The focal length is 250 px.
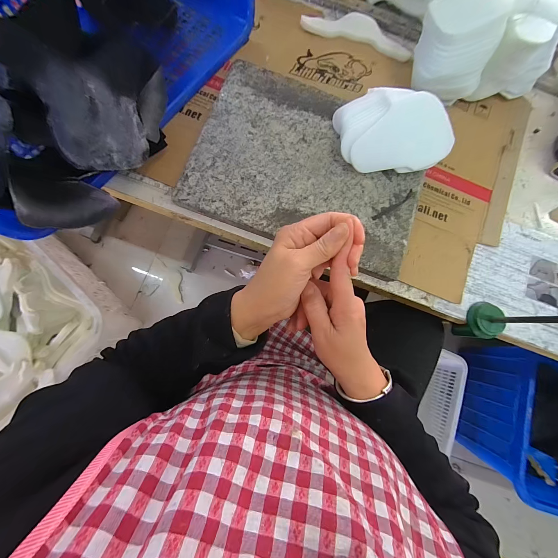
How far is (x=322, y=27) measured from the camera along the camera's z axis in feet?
1.694

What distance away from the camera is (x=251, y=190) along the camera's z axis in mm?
424

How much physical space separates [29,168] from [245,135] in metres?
0.374

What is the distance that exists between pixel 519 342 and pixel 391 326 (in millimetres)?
214

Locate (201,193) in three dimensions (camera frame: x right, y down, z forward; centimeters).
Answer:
(-12.9, -14.1, 41.7)

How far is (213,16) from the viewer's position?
1.613 feet

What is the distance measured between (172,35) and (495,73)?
612mm

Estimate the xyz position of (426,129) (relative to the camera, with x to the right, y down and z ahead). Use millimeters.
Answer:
(242, -246, 413)

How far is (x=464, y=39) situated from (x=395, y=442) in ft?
2.033

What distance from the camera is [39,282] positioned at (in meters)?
0.711

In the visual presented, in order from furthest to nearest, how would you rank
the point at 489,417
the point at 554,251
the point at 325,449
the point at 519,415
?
the point at 489,417, the point at 519,415, the point at 554,251, the point at 325,449

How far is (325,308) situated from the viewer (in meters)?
0.256

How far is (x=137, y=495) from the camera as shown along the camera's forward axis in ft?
0.483

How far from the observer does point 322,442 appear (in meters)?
0.208

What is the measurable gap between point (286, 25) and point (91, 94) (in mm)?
426

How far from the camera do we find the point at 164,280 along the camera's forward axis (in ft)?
3.758

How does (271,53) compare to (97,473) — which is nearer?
(97,473)

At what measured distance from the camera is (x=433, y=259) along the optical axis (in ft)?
1.483

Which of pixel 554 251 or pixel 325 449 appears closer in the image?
pixel 325 449

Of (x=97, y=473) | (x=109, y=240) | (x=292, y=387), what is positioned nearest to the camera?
(x=97, y=473)

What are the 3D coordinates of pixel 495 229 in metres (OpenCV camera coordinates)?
(0.409, -0.094, 0.474)

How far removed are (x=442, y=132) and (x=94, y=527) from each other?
0.593 meters

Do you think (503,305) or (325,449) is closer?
(325,449)
